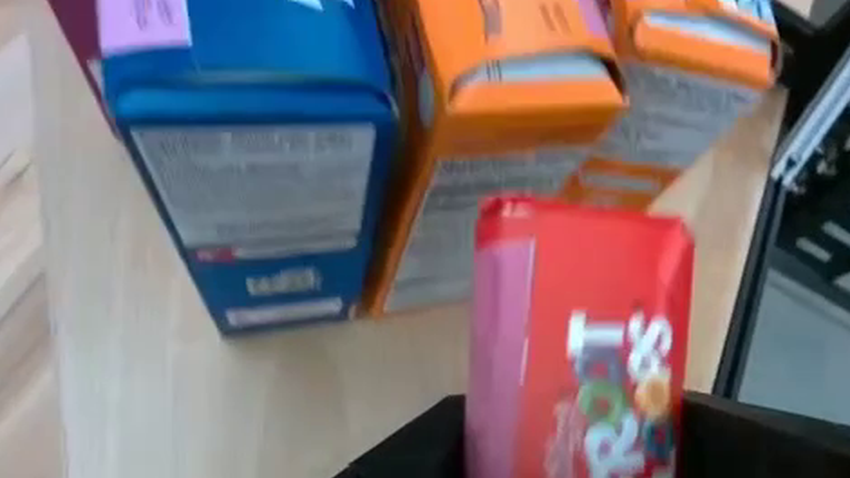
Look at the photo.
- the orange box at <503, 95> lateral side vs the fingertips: left
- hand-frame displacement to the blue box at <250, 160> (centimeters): 5.5 to the left; 4.7 up; 0.6 forward
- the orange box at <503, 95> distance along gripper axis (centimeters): 1.3
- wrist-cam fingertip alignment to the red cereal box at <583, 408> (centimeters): 0.0 to the right; 1.5 up
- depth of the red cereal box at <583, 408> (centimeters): 8.4
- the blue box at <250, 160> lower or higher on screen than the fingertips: higher
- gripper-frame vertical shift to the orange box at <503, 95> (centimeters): 5.7 up
